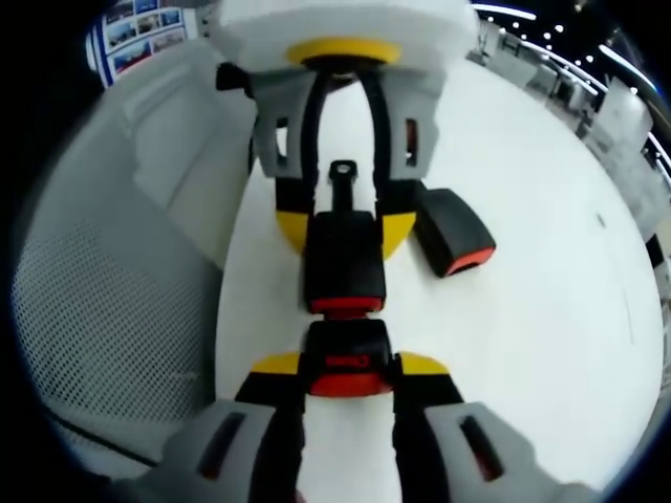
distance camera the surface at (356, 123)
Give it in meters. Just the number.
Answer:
0.27
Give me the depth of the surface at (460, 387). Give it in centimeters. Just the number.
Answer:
12
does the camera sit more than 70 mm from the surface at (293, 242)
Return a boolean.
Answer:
true
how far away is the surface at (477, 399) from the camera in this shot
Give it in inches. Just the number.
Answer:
4
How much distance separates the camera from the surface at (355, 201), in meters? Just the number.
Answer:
0.20
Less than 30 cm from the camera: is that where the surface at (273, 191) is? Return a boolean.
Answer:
true
